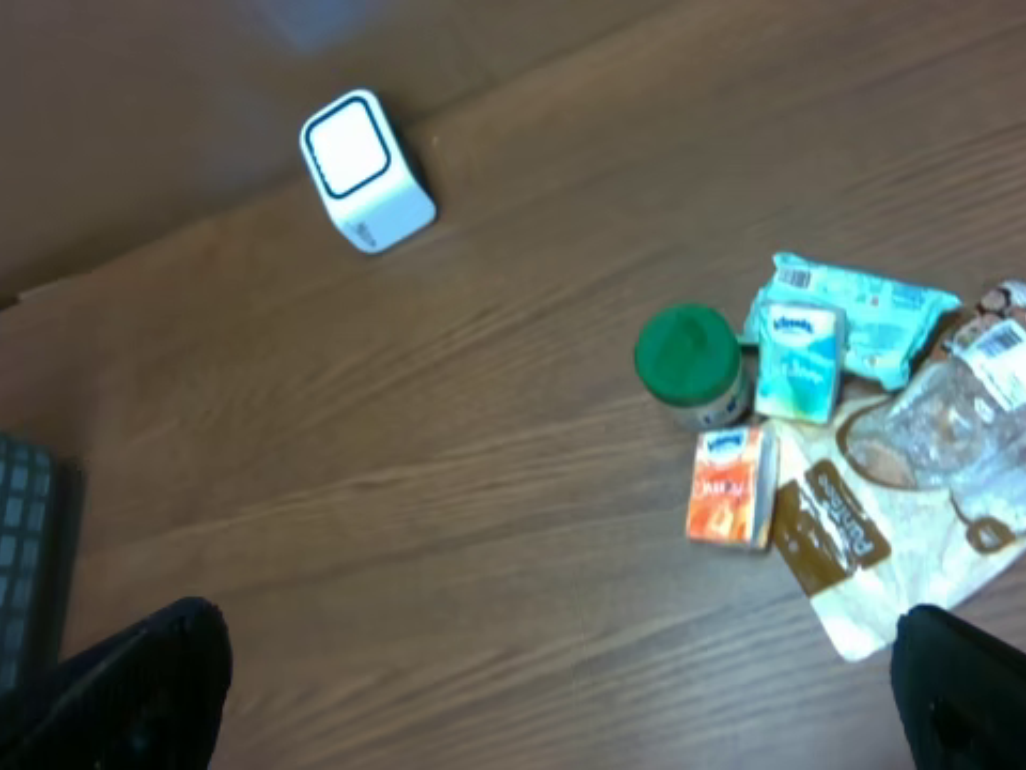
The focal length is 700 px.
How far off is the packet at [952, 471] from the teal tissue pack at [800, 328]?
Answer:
12.4 centimeters
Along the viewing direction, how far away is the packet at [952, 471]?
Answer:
41.6 centimeters
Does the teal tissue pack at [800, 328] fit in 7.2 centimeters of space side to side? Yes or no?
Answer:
yes
